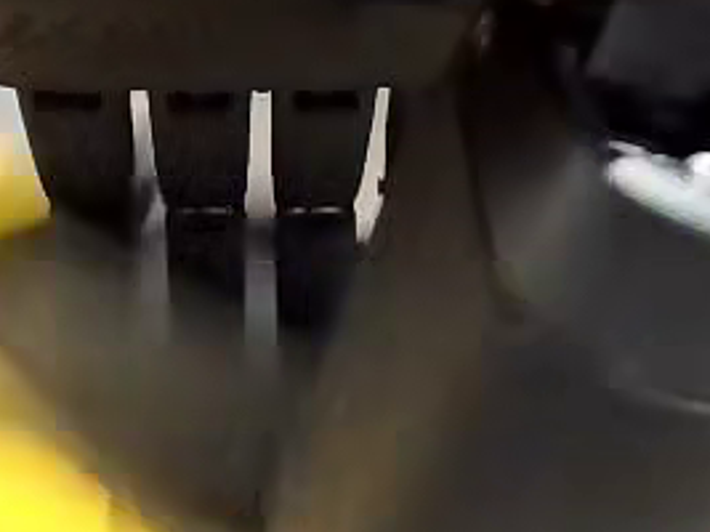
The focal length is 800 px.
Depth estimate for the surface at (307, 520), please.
approx. 76 mm
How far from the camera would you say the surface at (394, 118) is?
approx. 78 mm
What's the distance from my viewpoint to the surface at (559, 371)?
approx. 59 mm
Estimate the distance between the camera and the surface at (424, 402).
approx. 65 mm
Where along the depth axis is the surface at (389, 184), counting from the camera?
approx. 73 mm
